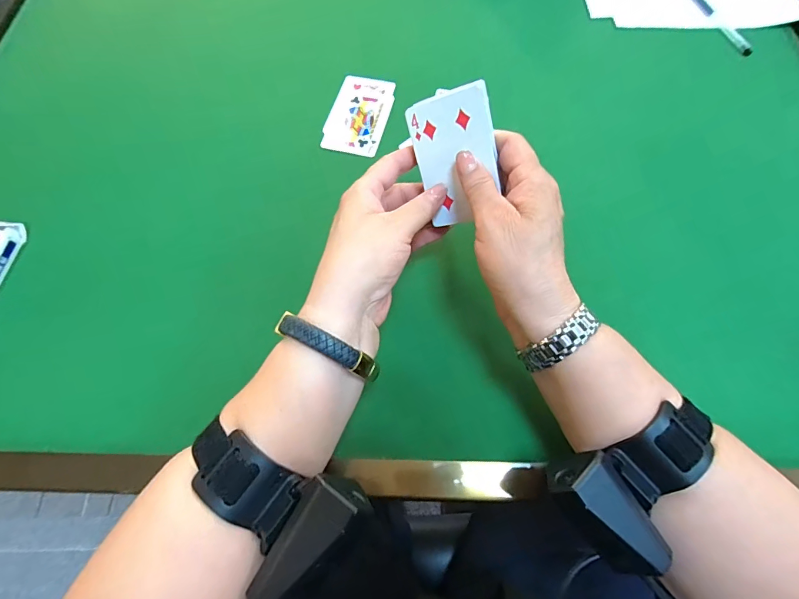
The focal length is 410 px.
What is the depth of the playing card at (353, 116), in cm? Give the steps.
Edges: (369, 78), (346, 153)
True size ≈ 8.3 cm
Size in pixels = √((369 - 346)² + (153 - 78)²) = 78 px
Depth = focal length · true size / size in pixels = 410 · 8.3 / 78 = 43.6 cm
